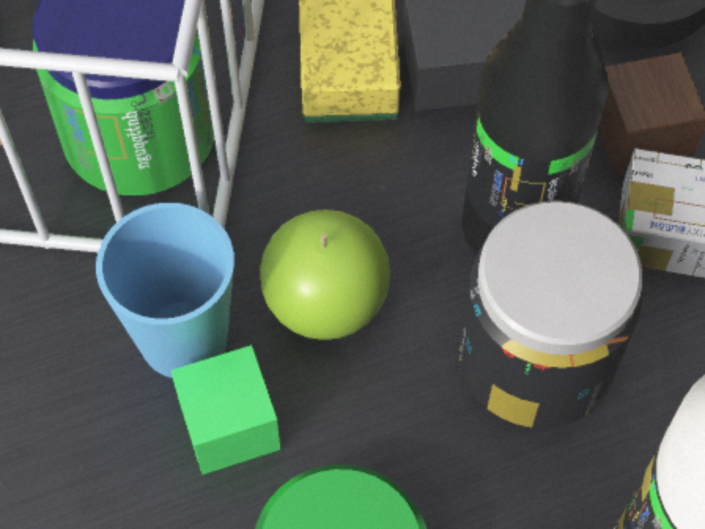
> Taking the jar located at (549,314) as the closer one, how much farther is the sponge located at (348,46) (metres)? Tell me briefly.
That's about 0.156 m.
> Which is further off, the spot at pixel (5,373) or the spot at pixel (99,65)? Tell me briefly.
The spot at pixel (5,373), it's more distant.
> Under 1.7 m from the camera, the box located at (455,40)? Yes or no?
yes
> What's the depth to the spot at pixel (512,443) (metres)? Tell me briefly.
Roughly 0.743 m.
